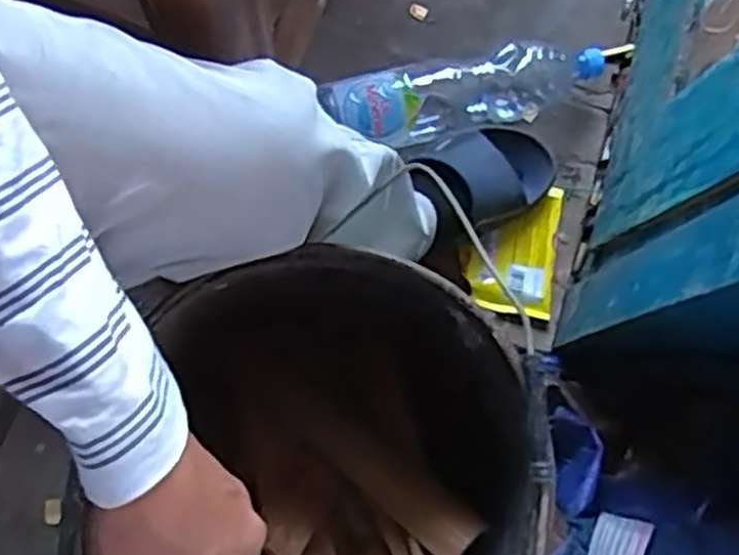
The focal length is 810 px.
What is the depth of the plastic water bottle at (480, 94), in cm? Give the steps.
Endpoints: (334, 119), (606, 61)
Actual size: about 31.5 cm
Apparent size = sqrt((606 - 334)^2 + (119 - 61)^2) = 278 px
Depth = focal length * actual size / apparent size = 810 * 31.5 / 278 = 91.8 cm
